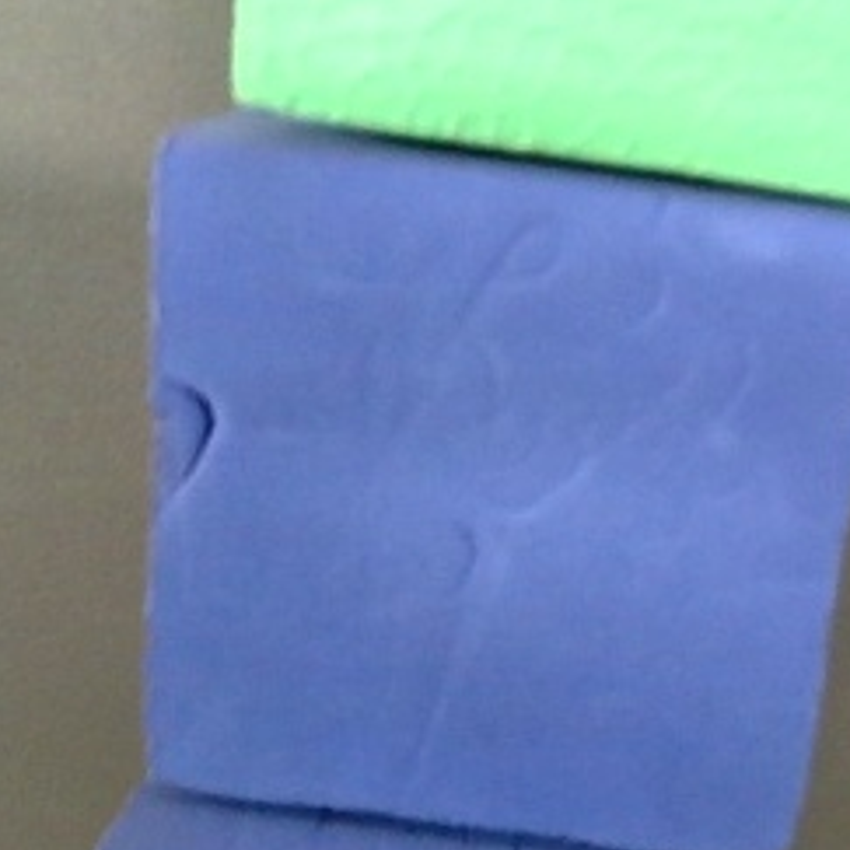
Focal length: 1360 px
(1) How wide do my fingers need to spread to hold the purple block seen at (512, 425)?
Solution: 5.5 centimeters
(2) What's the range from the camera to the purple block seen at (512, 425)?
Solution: 10.6 centimeters
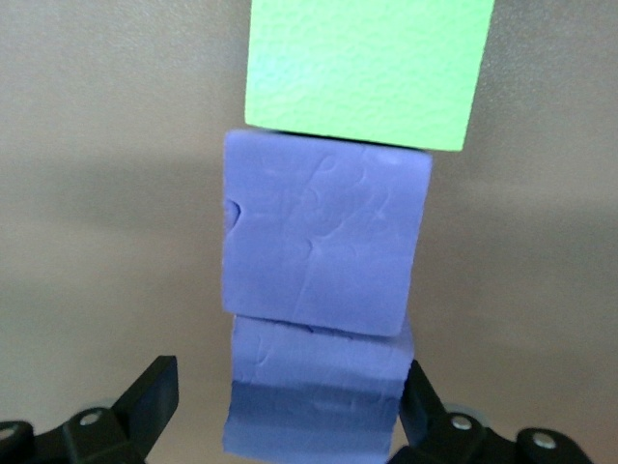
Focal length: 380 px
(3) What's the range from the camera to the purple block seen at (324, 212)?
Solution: 10.8 centimeters
